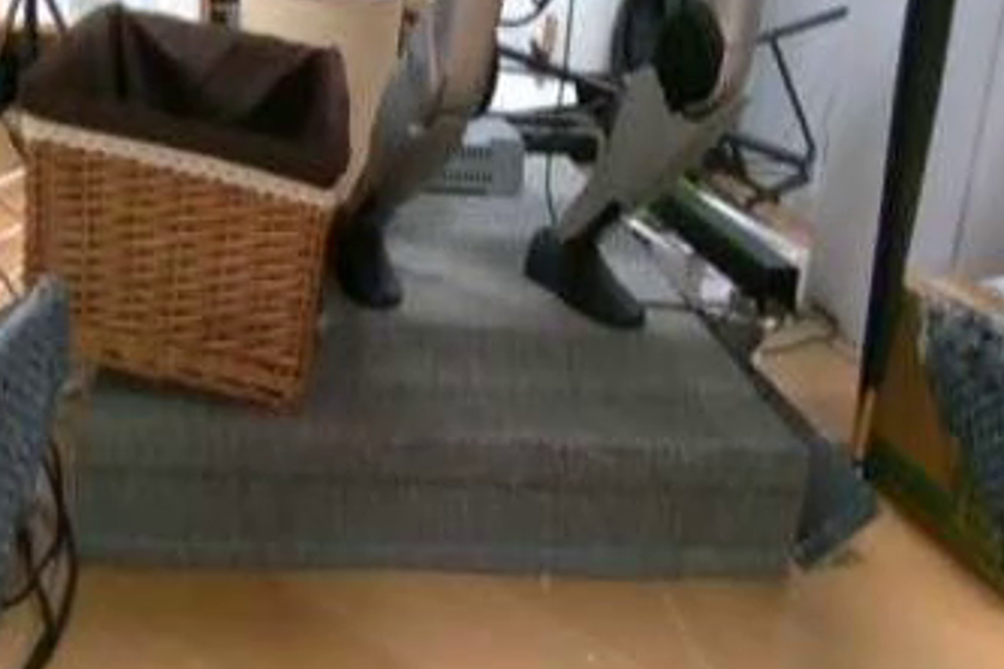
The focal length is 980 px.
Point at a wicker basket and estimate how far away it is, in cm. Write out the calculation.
Position in the image: (191, 254)
Edges: (27, 234), (318, 300)
Apparent size = sqrt((318 - 27)^2 + (300 - 234)^2) = 298 px
Real size: about 29.2 cm
Depth = focal length * real size / apparent size = 980 * 29.2 / 298 = 96.0 cm
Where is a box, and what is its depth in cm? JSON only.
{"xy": [915, 459], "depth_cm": 117.4}
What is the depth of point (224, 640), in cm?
91.5
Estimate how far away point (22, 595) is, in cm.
90.9
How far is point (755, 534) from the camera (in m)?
1.05
